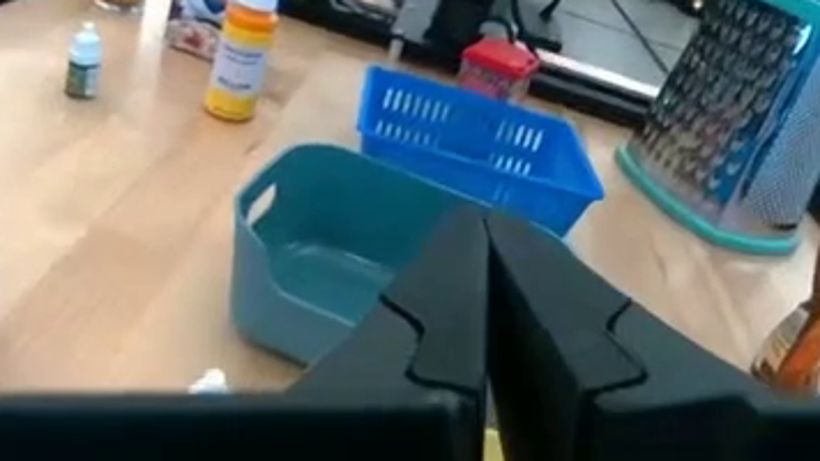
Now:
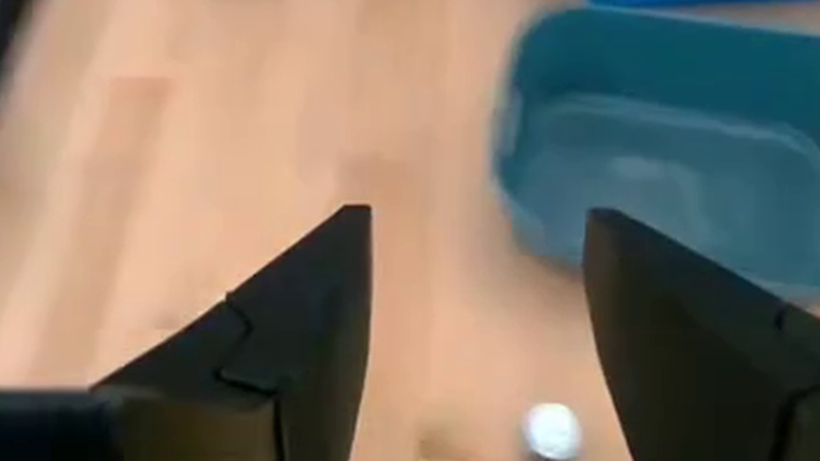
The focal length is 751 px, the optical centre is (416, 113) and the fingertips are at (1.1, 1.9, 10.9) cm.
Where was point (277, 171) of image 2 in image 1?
[29, 210]
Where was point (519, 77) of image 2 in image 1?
[278, 175]
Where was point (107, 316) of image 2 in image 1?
out of view
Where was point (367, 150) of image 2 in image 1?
[120, 227]
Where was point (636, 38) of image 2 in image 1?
[384, 187]
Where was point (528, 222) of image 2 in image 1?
[258, 265]
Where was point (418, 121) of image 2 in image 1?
[177, 222]
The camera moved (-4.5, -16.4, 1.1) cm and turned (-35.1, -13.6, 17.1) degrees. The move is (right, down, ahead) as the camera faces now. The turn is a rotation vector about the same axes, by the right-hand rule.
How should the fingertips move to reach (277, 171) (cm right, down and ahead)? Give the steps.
Same point in image 1: (29, 210)
Lens distortion: small
With the camera's turn undone = (29, 210) rotated by (35.1, 13.6, -17.1) degrees = (191, -174)
Parallax in y = -174 - 171 = -345 px
Pixels from centre = -174 - 113 = -287 px
Depth = (focal length * move down - pixels from centre * move ahead) / parallax = (751 * (-16.4) - (-287) * 1.1) / (-345) = (-12316.4 - (-315.7)) / (-345) = -12000.7 / (-345) = 34.8 cm
Right of the camera = (x - centre x) * depth / focal length = (277 - 416) * 34.8 / 751 = -6.4 cm
Down from the camera = (y - centre y) * depth / focal length = (171 - 113) * 34.8 / 751 = 2.7 cm
Offset = (right, down, depth) - fingertips = (-6.4, 2.7, 34.8) - (1.1, 1.9, 10.9) = (-7.5, 0.8, 23.9) cm
Between the fingers? no
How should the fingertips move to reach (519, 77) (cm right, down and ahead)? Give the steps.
Same point in image 1: (278, 175)
Lens distortion: small
With the camera's turn undone = (278, 175) rotated by (35.1, 13.6, -17.1) degrees = (405, -302)
Parallax in y = -302 - 77 = -379 px
Pixels from centre = -302 - 113 = -415 px
Depth = (focal length * move down - pixels from centre * move ahead) / parallax = (751 * (-16.4) - (-415) * 1.1) / (-379) = (-12316.4 - (-456.5)) / (-379) = -11859.9 / (-379) = 31.3 cm
Right of the camera = (x - centre x) * depth / focal length = (519 - 416) * 31.3 / 751 = 4.3 cm
Down from the camera = (y - centre y) * depth / focal length = (77 - 113) * 31.3 / 751 = -1.5 cm
Offset = (right, down, depth) - fingertips = (4.3, -1.5, 31.3) - (1.1, 1.9, 10.9) = (3.2, -3.4, 20.4) cm
Between the fingers? no
